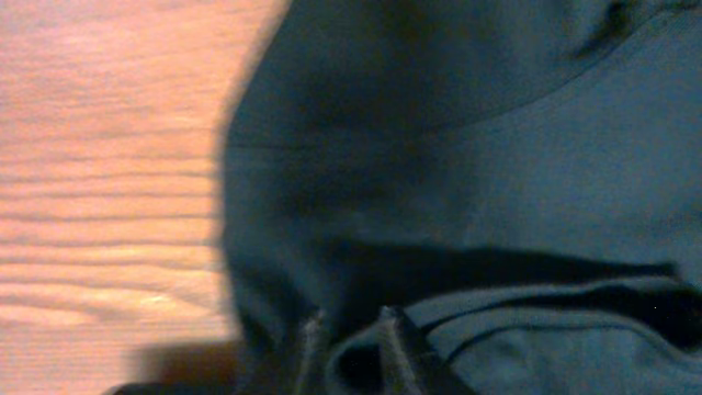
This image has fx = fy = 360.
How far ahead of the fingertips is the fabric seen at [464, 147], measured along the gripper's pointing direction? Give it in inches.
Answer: Estimated 3.2 in.
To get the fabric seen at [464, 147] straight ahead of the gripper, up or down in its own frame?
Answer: It's up.
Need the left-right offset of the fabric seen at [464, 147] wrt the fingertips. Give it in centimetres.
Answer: 5.0 cm right, roughly.
